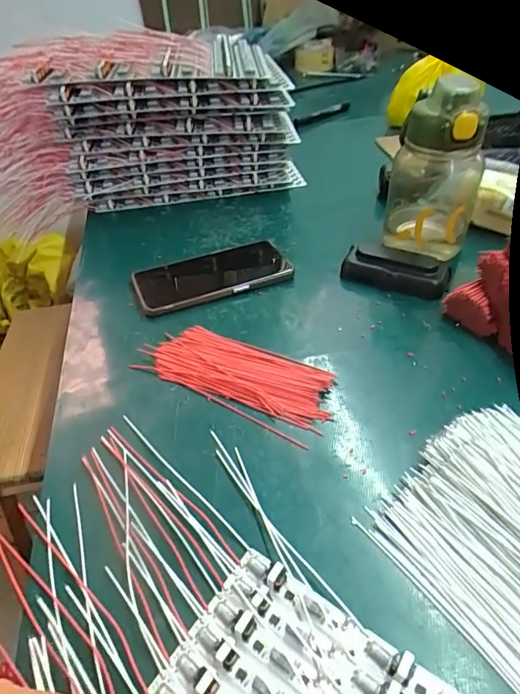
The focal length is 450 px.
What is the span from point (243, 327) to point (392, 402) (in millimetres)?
154

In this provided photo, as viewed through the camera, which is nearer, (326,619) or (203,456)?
(326,619)

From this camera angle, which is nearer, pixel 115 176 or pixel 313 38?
pixel 115 176

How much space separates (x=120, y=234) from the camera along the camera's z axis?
611 mm

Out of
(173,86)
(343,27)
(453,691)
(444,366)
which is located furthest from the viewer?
(343,27)

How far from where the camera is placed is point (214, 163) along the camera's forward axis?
23.35 inches

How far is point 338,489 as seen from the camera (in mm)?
303

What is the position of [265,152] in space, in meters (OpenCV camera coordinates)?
(0.007, -0.253, 0.588)

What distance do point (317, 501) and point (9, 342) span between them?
0.701 metres

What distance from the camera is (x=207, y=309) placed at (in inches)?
17.82

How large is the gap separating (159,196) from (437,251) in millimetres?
366

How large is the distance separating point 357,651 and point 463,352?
0.254 metres

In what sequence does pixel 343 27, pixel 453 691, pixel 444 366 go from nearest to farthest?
pixel 453 691 → pixel 444 366 → pixel 343 27

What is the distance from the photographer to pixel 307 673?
227mm

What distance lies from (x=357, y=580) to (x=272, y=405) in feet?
0.452

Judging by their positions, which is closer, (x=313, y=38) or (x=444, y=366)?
(x=444, y=366)

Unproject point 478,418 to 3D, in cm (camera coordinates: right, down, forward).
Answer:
(15.7, 5.2, 32.5)

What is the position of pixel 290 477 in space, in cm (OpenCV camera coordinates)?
(2.1, 8.9, 30.9)

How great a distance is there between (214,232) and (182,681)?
454 mm

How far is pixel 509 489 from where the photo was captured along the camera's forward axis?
0.902ft

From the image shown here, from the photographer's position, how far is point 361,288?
46.6cm

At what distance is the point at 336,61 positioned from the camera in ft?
3.388

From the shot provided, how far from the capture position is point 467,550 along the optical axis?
0.262 meters
